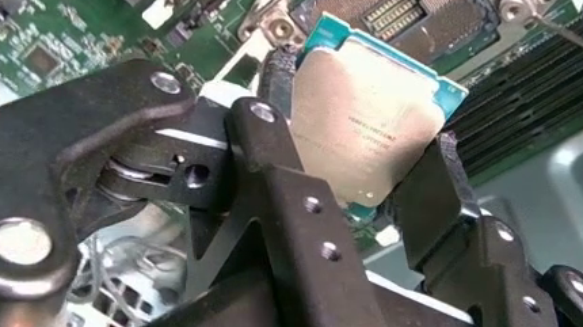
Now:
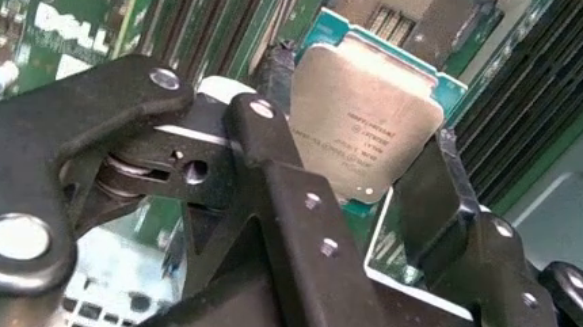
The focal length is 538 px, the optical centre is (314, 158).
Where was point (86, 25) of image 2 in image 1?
out of view
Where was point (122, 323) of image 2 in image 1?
hidden
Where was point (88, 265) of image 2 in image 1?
out of view
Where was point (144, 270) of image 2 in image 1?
hidden
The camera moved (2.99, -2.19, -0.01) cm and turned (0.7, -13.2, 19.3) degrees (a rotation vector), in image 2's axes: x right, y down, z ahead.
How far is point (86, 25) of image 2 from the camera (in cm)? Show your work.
Same point in image 1: out of view, so can't triangulate
Estimated depth ≈ 19.1 cm
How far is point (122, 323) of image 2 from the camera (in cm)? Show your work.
Same point in image 1: hidden, so can't triangulate
Estimated depth ≈ 29.2 cm
